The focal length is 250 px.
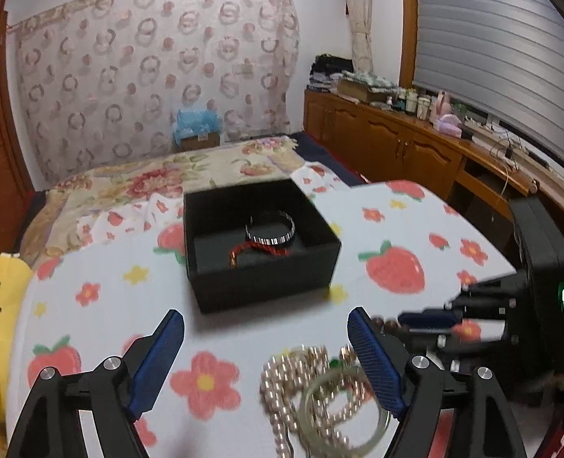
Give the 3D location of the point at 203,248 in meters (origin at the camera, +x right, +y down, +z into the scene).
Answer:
(-0.089, 0.022, 0.276)

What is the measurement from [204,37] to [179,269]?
78.02 inches

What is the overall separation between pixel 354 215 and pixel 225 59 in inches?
75.13

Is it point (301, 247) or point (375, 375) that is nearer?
point (375, 375)

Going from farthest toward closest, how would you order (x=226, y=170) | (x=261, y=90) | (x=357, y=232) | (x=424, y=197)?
(x=261, y=90), (x=226, y=170), (x=424, y=197), (x=357, y=232)

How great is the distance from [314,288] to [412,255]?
144mm

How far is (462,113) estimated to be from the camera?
3.761 feet

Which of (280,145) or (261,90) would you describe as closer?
(280,145)

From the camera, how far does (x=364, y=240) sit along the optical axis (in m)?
0.301

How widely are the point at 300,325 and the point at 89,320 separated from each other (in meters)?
0.212

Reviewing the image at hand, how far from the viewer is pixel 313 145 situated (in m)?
1.337

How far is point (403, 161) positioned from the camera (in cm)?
135.9

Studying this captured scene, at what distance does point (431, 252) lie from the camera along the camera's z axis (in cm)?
29.1

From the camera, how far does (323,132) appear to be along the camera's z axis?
203.4 cm

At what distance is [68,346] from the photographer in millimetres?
156

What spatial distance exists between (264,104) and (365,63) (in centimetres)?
94.9

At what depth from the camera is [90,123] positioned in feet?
4.477

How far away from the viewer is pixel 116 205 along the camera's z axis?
0.849m

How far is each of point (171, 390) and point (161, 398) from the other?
1.1 centimetres

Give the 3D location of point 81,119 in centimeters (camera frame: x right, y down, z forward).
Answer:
(-149.3, -87.9, 130.2)

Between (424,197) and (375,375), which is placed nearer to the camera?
(375,375)

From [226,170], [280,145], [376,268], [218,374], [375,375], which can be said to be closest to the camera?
[375,375]

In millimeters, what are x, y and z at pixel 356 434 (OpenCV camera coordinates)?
(58, 147, 130)
